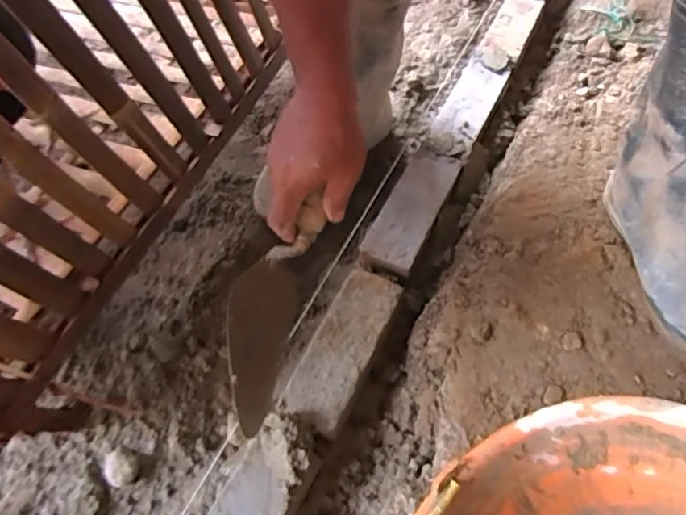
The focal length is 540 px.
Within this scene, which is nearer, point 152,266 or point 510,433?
point 510,433

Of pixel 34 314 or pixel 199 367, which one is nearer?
pixel 34 314

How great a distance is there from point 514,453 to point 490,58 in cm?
68.2

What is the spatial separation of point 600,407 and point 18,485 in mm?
642

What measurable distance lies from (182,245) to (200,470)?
302 mm

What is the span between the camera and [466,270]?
2.278 feet

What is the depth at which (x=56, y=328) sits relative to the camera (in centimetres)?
63.5

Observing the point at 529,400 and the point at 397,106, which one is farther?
the point at 397,106

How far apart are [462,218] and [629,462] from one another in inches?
16.49

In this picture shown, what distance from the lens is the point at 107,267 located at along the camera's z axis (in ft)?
2.151

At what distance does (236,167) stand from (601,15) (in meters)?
0.722

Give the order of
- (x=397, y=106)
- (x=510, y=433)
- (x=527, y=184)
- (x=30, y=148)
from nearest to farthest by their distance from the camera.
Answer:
(x=510, y=433)
(x=30, y=148)
(x=527, y=184)
(x=397, y=106)

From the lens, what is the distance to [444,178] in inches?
30.26

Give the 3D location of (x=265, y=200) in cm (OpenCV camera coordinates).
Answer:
(-10.5, -8.5, 78.4)

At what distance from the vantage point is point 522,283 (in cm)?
65.6

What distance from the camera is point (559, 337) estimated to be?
61.5cm

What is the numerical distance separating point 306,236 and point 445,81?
578 millimetres

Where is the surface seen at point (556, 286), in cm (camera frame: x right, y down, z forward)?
(26.9, 3.4, 65.0)

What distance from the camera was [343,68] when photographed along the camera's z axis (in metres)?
0.424

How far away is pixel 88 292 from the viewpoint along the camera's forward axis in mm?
645

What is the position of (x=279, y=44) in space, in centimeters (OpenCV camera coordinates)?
(-9.2, -32.3, 80.2)

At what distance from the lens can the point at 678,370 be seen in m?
0.578

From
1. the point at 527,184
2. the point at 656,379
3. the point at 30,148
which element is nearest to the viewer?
the point at 30,148
